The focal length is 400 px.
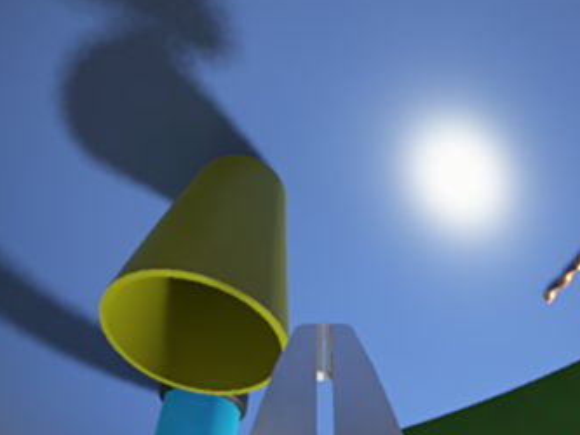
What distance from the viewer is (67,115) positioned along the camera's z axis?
207 millimetres

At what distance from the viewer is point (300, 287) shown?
0.882 feet

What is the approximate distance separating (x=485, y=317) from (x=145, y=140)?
26.7cm

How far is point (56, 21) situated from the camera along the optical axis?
174 mm

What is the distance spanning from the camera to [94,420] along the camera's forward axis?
1.496 ft

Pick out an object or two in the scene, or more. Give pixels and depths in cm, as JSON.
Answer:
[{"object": "cup", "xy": [220, 253], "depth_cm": 13.5}]

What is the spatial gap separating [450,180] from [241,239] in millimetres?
128

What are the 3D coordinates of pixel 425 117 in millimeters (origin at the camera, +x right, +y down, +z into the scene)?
(68, -53, 191)

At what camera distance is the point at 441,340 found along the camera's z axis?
0.951 feet

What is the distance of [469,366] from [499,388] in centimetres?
6.5

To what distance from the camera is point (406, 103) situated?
0.19m

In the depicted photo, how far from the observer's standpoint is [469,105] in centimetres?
18.4

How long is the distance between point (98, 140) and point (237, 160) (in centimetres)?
8.8

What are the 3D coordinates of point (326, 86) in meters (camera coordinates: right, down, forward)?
(0.017, -0.065, 0.189)

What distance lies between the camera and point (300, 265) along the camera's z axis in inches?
10.12
